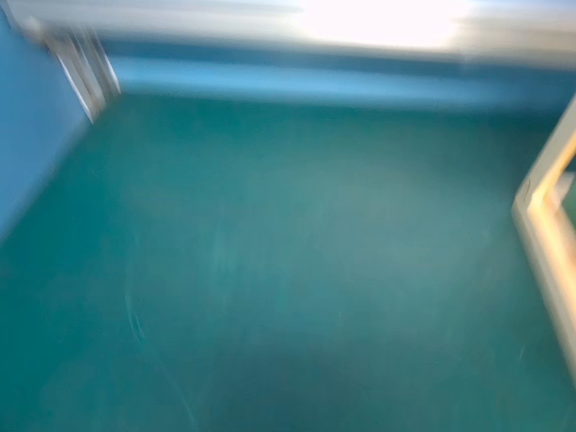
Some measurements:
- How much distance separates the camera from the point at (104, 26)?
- 14.1 in
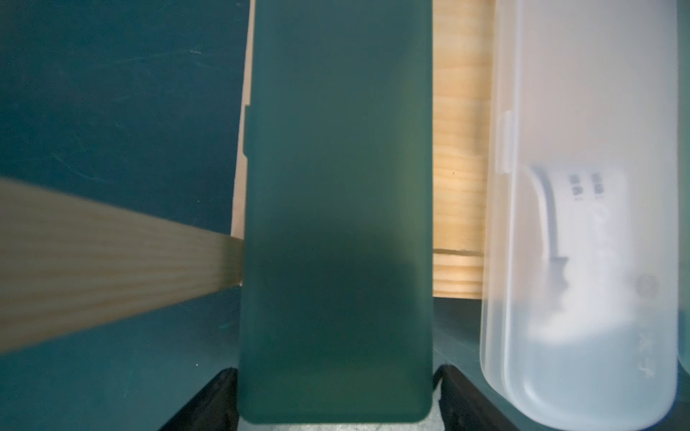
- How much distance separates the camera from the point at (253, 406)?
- 3.1 in
